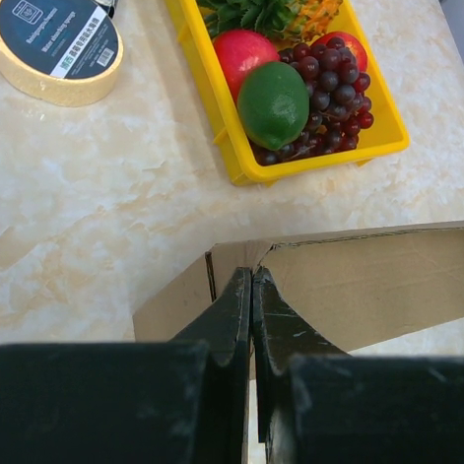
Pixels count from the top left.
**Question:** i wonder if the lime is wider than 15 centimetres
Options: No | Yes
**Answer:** No

